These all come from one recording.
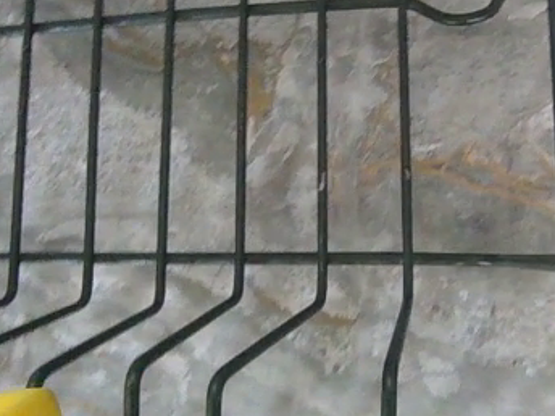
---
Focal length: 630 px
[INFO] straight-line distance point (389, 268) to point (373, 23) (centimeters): 8.6
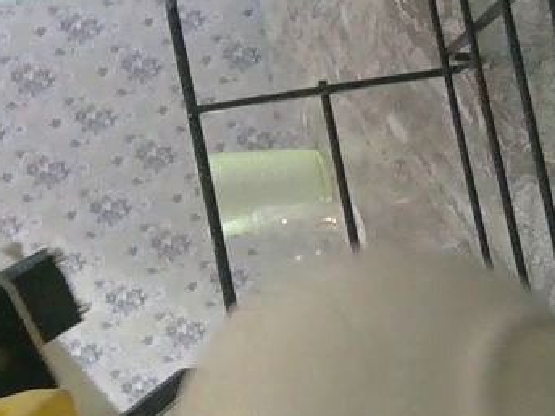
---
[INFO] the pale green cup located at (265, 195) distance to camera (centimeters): 57.4
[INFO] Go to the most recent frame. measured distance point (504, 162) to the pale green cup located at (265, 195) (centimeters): 34.0
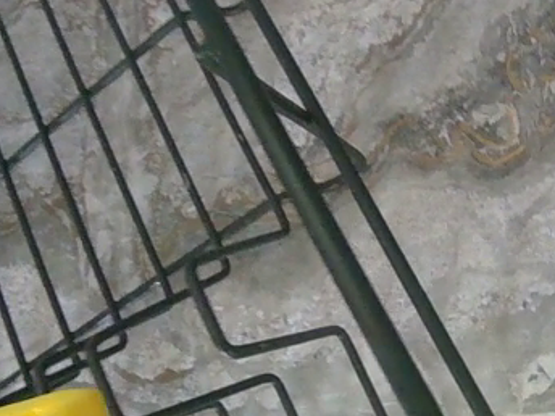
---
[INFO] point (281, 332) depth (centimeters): 23.7
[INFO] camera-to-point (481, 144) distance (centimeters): 20.1
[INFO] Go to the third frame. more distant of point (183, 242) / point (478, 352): point (183, 242)
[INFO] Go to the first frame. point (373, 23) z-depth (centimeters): 21.7
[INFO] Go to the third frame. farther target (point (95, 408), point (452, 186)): point (452, 186)
